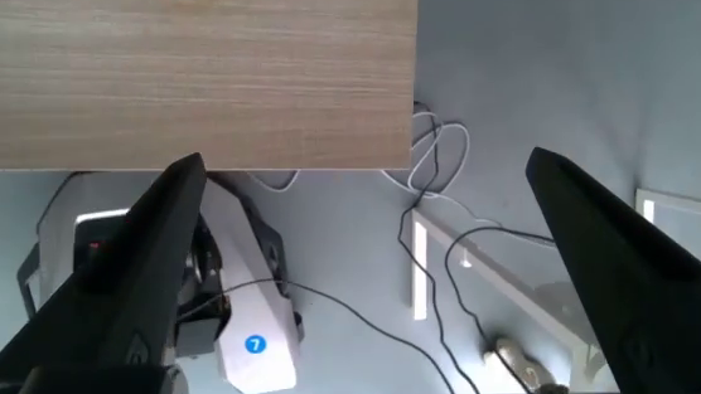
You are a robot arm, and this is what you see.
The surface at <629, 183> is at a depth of 130.7 centimetres.
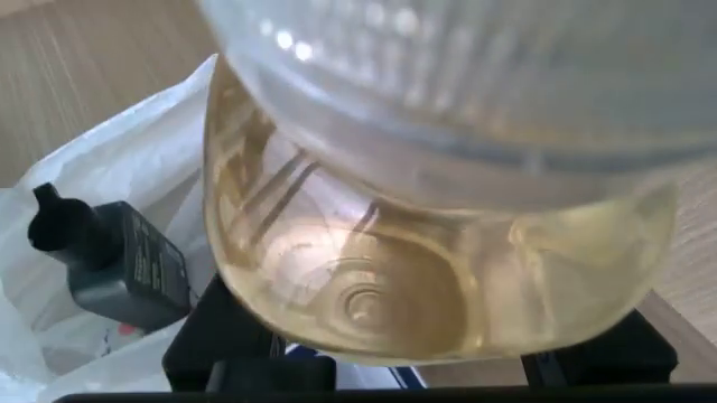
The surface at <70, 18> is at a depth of 46.9 centimetres.
